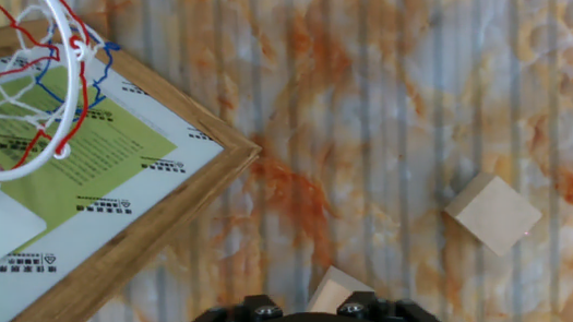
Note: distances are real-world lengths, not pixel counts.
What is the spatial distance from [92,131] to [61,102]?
3.7cm

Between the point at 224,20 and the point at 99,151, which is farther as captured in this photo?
the point at 224,20

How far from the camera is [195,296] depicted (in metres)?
0.567

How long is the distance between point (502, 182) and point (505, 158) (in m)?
0.066

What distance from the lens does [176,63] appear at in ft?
1.833

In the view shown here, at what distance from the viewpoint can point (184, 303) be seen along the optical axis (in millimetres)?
569

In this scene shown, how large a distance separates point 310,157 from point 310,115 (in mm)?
47

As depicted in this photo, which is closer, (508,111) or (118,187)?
(118,187)

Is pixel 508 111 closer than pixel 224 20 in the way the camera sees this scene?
Yes

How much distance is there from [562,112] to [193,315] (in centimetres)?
46.2

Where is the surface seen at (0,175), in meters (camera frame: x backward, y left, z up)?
(-0.326, 0.182, -0.009)

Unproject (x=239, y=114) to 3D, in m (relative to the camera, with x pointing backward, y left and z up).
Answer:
(-0.553, 0.052, 0.052)

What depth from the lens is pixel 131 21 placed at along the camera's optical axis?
562 millimetres

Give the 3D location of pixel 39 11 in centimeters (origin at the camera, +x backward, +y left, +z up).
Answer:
(-56.8, 27.3, 16.5)

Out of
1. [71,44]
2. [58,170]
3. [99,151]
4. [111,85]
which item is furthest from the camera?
[111,85]

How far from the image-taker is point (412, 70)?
0.528m

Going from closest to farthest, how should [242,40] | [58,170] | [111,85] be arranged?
[58,170] < [111,85] < [242,40]

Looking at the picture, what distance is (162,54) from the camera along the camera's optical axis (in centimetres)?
56.0

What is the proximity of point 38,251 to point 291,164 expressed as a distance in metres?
0.277

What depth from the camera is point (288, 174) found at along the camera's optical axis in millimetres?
549

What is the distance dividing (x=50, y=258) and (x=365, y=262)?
0.322 m

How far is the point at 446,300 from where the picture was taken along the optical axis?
0.531 meters

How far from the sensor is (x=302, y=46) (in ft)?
1.775
